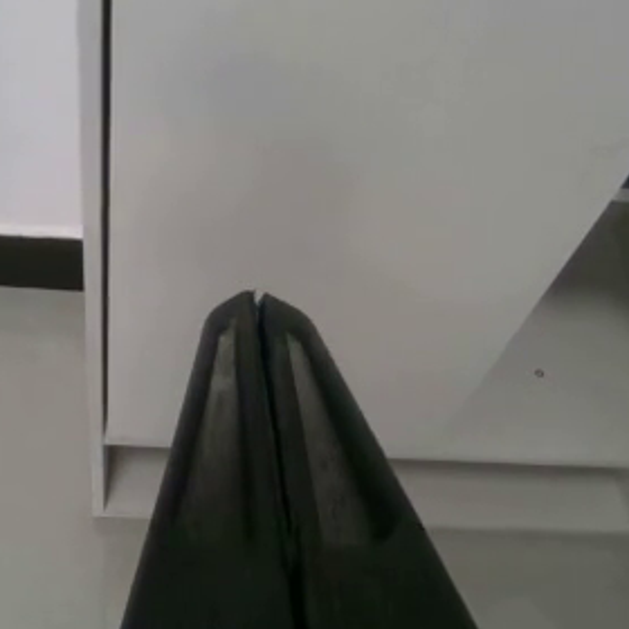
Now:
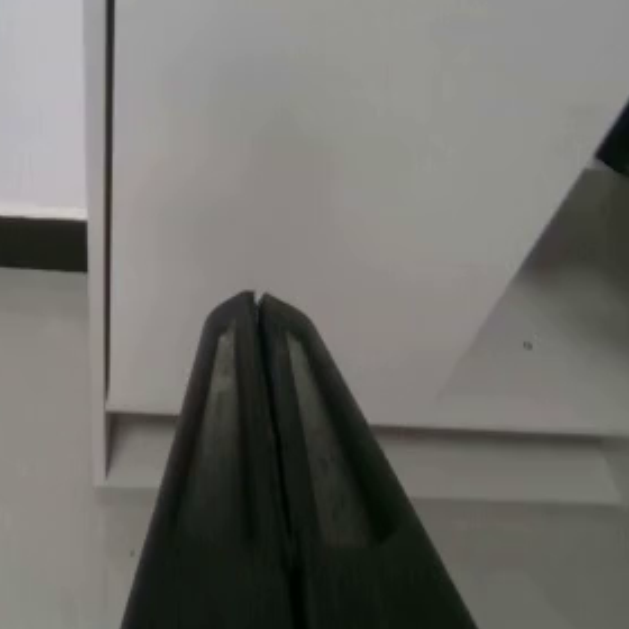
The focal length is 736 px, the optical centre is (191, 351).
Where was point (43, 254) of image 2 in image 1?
[40, 274]
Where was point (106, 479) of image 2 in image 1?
[104, 510]
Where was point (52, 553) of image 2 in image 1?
[48, 585]
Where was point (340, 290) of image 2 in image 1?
[345, 325]
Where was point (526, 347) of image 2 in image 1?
[538, 375]
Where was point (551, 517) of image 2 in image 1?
[562, 548]
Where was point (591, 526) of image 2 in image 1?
[604, 557]
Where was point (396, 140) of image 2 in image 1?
[405, 175]
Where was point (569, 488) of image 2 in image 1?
[581, 517]
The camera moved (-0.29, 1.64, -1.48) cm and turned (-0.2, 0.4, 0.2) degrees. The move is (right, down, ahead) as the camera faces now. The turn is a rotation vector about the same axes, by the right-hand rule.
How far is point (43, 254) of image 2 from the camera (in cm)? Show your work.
Match in image 1: (40, 274)
Lens distortion: small
Corrected for the turn = (40, 274) rotated by (0.2, -0.4, -0.2) degrees = (34, 272)
Disparity in y = 272 - 254 = 18 px
Pixels from centre = 272 - 351 = -79 px
Depth = (focal length * move down - pixels from centre * move ahead) / disparity = (736 * 1.64 - (-79) * (-1.48)) / 18 = (1207.04 - 116.92) / 18 = 1090.12 / 18 = 60.6 cm
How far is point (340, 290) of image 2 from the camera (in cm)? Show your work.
Match in image 1: (345, 325)
Lens distortion: small
Corrected for the turn = (345, 325) rotated by (0.2, -0.4, -0.2) degrees = (340, 322)
Disparity in y = 322 - 290 = 32 px
Pixels from centre = 322 - 351 = -29 px
Depth = (focal length * move down - pixels from centre * move ahead) / disparity = (736 * 1.64 - (-29) * (-1.48)) / 32 = (1207.04 - 42.92) / 32 = 1164.12 / 32 = 36.4 cm
